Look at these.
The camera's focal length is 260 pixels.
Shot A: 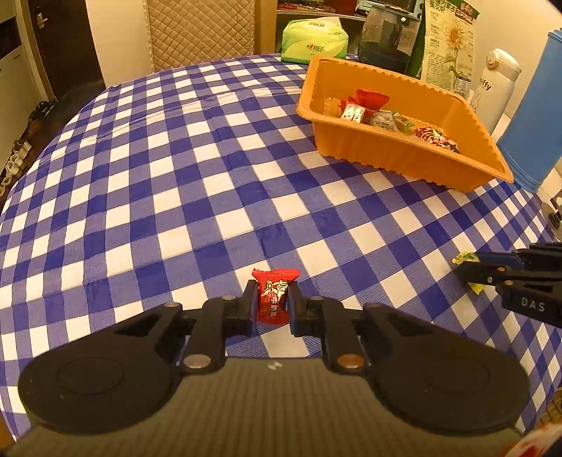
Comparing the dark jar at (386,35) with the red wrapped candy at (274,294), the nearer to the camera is the red wrapped candy.
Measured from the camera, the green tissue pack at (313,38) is 417 mm away.
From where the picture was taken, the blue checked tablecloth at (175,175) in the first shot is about 264 mm away.
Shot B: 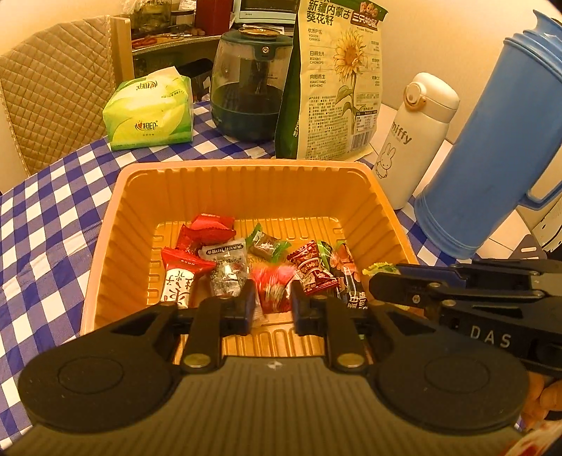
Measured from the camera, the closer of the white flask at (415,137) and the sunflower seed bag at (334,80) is the white flask.
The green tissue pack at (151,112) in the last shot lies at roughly 309 mm from the camera.
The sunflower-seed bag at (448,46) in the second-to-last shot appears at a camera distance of 335 mm.
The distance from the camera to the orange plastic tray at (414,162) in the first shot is 255 mm.
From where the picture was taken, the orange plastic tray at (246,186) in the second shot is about 267 mm away.
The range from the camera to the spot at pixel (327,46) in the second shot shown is 259 mm.
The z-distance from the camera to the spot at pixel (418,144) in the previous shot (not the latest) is 219 mm.
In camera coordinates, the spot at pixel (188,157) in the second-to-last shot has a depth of 281 mm.
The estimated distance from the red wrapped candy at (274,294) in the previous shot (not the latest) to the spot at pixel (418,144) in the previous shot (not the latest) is 198 mm.
